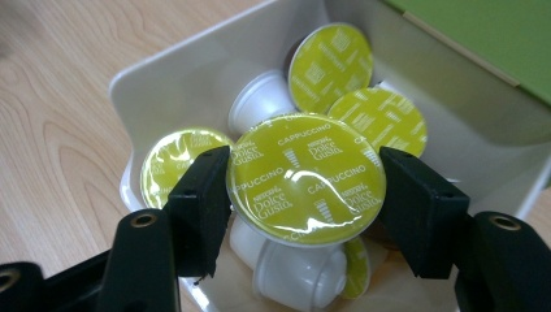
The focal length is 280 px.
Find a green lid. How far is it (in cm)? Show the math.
Position in the image: (307, 180)
Opposite edges: (228, 179), (385, 179)
Span in pixels = 385 − 228 = 157 px
Real span ≈ 4.7 cm
Depth = focal length × real span / span in pixels = 280 × 4.7 / 157 = 8.4 cm
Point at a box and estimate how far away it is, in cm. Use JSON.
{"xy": [174, 92], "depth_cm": 13.4}
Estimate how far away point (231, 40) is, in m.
0.136
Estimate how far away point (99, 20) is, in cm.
28.3
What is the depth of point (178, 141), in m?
0.146
